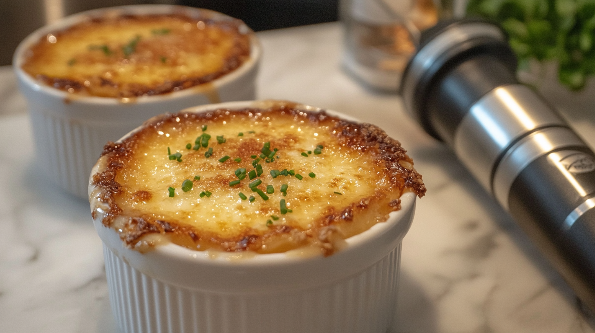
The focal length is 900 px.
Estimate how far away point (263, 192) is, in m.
0.264
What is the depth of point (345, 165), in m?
0.277
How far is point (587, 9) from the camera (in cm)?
36.5
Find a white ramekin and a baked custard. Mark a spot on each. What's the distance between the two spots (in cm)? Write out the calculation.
White ramekin: pixel (110, 117), depth ≈ 31.6 cm
Baked custard: pixel (251, 180), depth ≈ 26.9 cm
Gap in the image plane ≈ 5.6 cm
Depth gap = 31.6 − 26.9 = 4.7 cm
Distance = √(gap in the image plane² + depth gap²) = √(5.6² + 4.7²) = 7.3 cm
